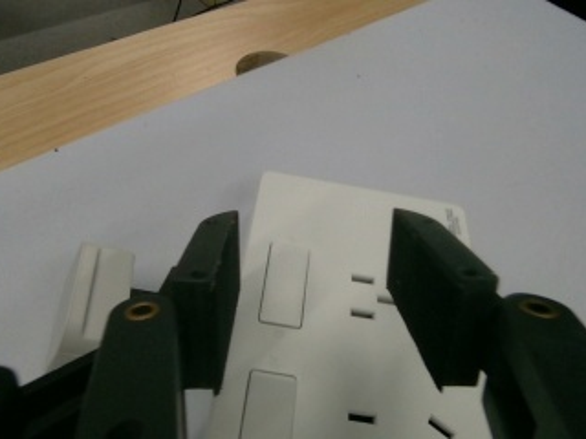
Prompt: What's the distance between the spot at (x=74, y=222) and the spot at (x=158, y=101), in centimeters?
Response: 10.8

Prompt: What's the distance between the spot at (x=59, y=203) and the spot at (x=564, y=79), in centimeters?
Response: 32.2

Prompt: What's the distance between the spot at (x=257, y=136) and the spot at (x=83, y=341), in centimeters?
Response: 13.1

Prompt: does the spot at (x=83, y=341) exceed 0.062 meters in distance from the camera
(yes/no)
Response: yes

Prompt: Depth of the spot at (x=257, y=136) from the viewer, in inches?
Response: 8.0

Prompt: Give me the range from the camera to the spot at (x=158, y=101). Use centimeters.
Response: 23.9

